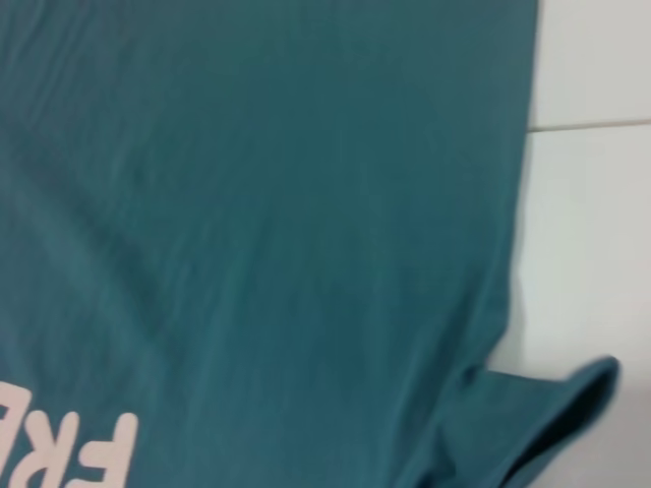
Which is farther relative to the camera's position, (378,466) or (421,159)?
(421,159)

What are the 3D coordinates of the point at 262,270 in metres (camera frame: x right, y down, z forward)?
(-0.038, 0.013, 0.341)

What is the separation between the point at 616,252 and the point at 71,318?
298 millimetres

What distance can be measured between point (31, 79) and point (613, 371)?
0.46 m

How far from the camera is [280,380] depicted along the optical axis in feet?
1.01

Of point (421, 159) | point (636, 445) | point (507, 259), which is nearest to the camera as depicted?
point (636, 445)

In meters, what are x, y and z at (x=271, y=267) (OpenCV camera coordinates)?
(-0.033, 0.012, 0.340)

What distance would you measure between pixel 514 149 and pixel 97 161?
271 millimetres

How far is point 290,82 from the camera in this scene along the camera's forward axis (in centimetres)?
40.0

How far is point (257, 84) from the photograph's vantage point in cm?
40.8

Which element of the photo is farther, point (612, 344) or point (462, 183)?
point (462, 183)

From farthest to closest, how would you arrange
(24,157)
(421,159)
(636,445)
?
(24,157) > (421,159) > (636,445)

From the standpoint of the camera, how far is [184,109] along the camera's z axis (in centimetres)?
41.8

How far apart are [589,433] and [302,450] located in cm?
12.6

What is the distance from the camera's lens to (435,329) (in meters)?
0.29

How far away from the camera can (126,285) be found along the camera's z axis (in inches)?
14.30

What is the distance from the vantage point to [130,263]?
37.0 cm

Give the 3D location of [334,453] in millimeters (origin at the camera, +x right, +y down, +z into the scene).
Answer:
(1, 95, 284)

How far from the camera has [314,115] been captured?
0.38 m

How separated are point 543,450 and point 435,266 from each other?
0.10 meters

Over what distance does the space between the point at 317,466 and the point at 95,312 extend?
165 millimetres

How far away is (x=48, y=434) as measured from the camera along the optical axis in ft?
1.10

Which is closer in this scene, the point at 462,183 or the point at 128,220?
the point at 462,183
